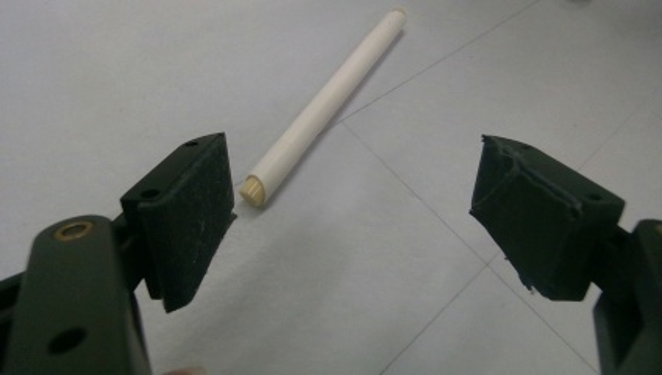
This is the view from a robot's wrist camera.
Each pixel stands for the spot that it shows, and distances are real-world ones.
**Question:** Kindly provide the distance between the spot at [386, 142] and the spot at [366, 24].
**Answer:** That's roughly 90 mm.

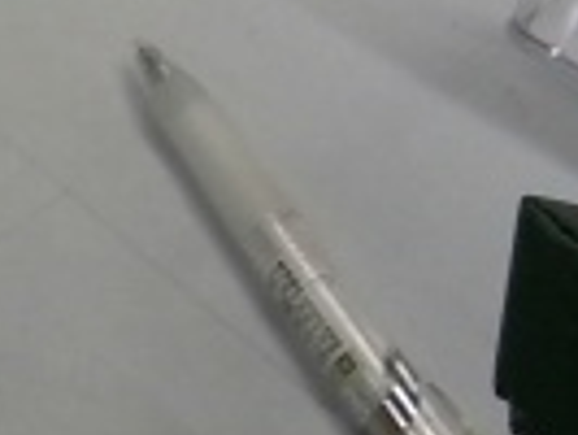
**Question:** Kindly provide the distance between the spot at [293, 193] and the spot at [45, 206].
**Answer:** That's roughly 48 mm.

